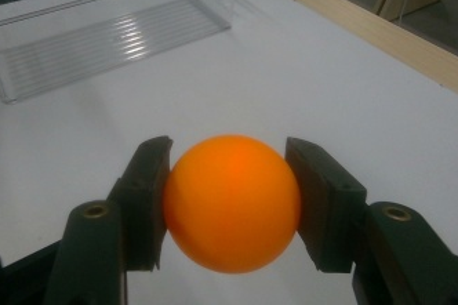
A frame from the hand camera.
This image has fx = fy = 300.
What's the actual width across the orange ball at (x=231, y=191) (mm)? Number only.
36
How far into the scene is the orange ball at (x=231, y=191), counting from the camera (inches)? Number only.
3
